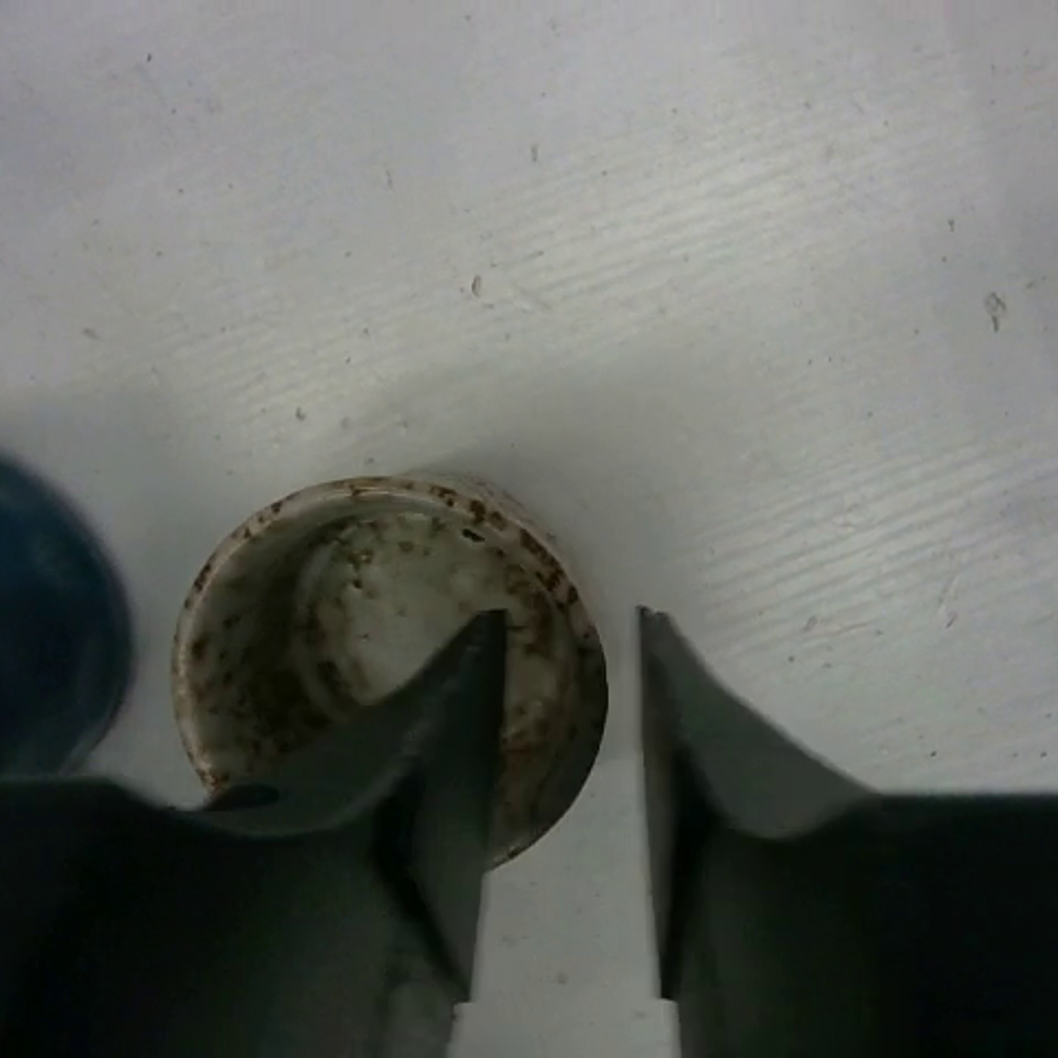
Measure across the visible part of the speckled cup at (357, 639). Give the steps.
True size ≈ 6.9 cm
Opposite edges: (189, 599), (604, 700)
Apparent size = √((604 − 189)² + (700 − 599)²) = 427 px
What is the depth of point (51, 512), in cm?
17.0
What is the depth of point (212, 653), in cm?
14.3
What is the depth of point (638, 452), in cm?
17.3
